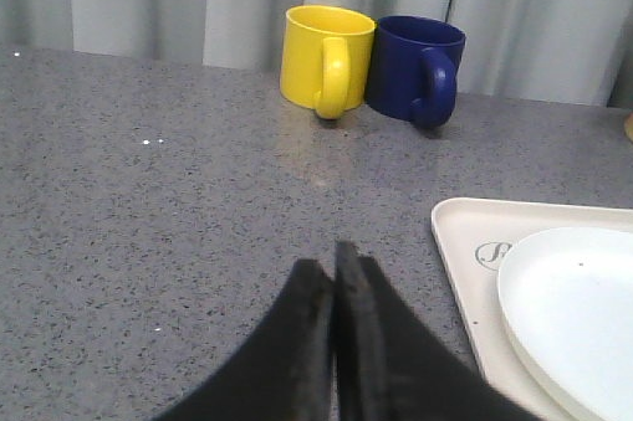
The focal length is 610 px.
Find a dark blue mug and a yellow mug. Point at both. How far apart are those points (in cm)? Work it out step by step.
Dark blue mug: pixel (412, 85), depth ≈ 58.2 cm
Yellow mug: pixel (326, 39), depth ≈ 55.9 cm
Gap across the image ≈ 9.1 cm
Depth gap = 58.2 − 55.9 = 2.3 cm
Straight-line distance = √(gap across the image² + depth gap²) = √(9.1² + 2.3²) = 9.4 cm
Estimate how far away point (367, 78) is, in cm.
61.6
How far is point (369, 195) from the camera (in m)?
0.47
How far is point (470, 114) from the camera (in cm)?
63.6
